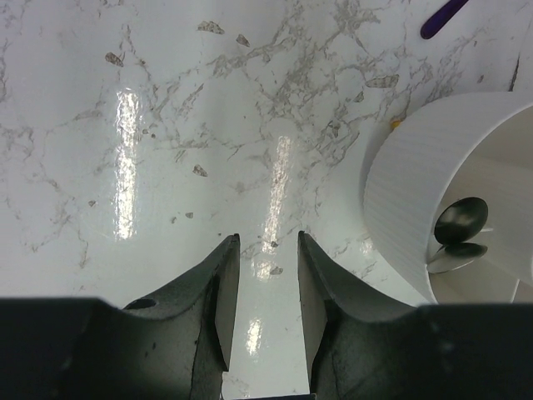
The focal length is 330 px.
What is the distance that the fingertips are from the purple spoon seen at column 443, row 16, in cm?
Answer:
21.3
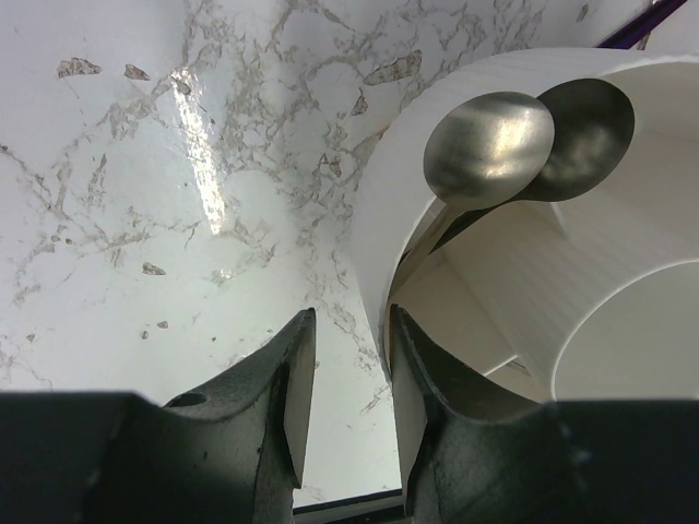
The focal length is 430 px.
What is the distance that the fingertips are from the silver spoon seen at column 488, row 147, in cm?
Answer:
7.1
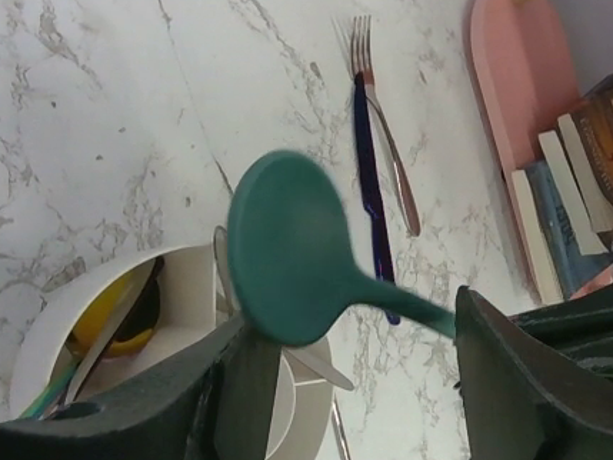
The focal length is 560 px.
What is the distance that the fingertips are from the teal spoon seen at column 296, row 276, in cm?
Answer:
3.4
